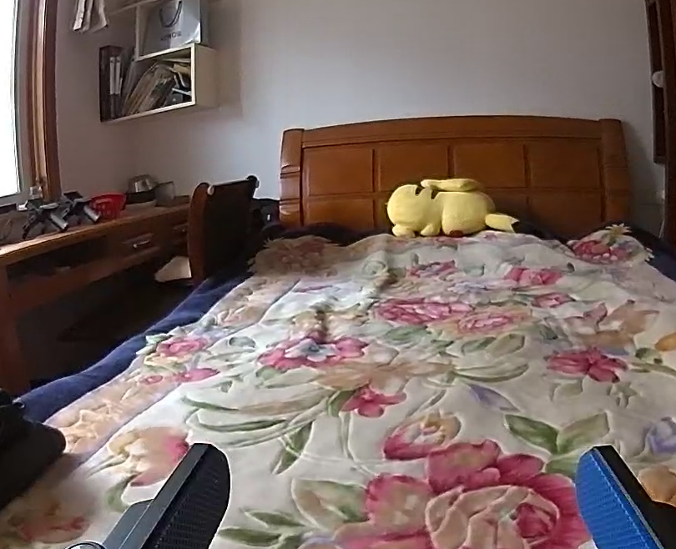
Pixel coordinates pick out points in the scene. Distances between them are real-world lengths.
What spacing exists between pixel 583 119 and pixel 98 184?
1.967 metres

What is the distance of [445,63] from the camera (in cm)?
192.0

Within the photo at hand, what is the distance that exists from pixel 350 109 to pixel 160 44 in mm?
887

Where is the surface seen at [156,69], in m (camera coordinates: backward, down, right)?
(-2.028, -0.884, -0.801)

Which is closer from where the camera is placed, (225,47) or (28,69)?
(28,69)

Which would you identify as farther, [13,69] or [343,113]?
[343,113]

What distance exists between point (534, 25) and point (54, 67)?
1867 mm

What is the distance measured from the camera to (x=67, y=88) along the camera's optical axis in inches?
69.02

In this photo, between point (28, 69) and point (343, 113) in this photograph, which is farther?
point (343, 113)

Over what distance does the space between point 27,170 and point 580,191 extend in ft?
6.886

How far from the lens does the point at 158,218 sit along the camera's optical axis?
1835mm

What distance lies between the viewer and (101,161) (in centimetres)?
200.1

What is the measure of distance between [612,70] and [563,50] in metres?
0.213

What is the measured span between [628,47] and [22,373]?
2.351 metres

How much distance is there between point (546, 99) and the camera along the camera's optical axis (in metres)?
1.855

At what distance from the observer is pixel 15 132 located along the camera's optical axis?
159.3 centimetres

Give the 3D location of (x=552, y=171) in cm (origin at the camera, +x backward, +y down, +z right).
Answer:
(-184.5, -40.7, 80.8)

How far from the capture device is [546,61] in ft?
5.968

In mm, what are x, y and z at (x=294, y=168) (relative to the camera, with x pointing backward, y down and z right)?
(-2079, -428, -183)

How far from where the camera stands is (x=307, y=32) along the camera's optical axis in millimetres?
2012

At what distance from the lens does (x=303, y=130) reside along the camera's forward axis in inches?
81.49
